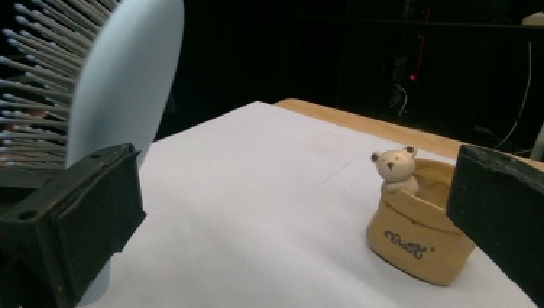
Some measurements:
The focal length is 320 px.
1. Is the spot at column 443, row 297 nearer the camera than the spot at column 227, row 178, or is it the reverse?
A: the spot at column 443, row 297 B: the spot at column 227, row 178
A
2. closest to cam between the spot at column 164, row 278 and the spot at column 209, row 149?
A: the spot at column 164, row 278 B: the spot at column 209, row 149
A
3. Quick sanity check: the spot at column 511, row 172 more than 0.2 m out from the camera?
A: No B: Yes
A
